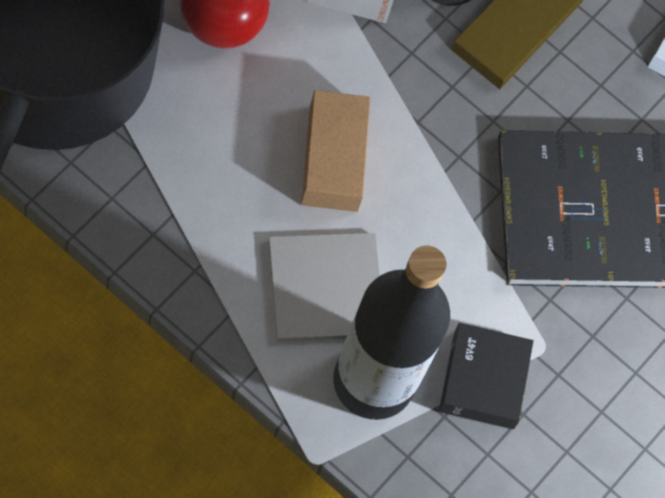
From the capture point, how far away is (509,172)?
2.13m

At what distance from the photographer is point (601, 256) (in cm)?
210.8

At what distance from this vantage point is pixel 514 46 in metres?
2.17

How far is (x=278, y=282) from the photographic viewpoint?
206.8cm

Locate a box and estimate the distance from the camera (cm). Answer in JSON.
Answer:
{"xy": [486, 376], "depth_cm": 204.2}

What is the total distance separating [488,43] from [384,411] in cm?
39.0

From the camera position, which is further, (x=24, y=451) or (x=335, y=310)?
(x=24, y=451)

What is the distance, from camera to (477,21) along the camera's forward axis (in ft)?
7.15

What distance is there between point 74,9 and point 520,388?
0.56m

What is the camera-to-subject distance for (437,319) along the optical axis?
6.090 feet

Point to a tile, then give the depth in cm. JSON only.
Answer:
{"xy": [320, 283], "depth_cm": 207.3}

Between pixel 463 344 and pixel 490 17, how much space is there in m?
0.34

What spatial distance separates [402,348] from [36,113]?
0.41 meters

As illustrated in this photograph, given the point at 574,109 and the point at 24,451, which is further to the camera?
the point at 24,451

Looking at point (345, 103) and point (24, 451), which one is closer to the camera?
point (345, 103)

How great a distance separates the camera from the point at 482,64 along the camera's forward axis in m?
2.17

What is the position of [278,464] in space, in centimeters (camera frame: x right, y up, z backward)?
(-6.8, -27.1, -283.4)

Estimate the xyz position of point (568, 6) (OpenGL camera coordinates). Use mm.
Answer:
(230, 237, -2198)

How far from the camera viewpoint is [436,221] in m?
2.12
